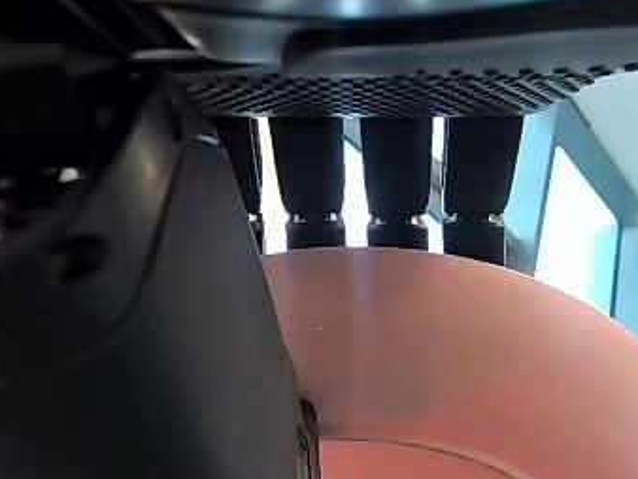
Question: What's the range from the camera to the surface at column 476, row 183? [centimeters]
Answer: 12.1 cm.

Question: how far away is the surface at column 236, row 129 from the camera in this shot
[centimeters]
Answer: Roughly 11.6 cm from the viewpoint.

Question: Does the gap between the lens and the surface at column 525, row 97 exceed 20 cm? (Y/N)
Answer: N.

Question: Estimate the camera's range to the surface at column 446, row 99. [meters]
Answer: Maybe 0.090 m.

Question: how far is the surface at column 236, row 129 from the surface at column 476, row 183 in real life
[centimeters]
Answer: ~5.2 cm

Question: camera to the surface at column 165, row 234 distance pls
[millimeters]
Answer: Roughly 55 mm from the viewpoint.

